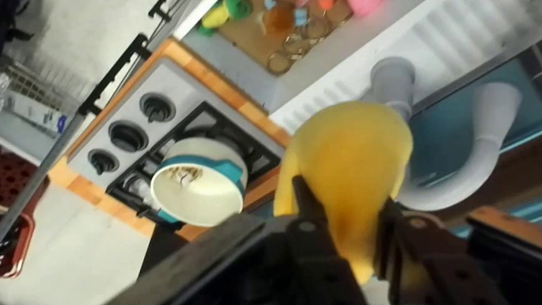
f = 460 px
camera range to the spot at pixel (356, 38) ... 53.6 centimeters
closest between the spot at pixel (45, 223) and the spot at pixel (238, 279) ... the spot at pixel (238, 279)
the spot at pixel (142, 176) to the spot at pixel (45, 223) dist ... 138.5 centimeters
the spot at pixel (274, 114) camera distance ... 59.6 centimeters
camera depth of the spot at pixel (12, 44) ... 128.4 centimeters
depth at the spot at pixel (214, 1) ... 52.6 centimeters
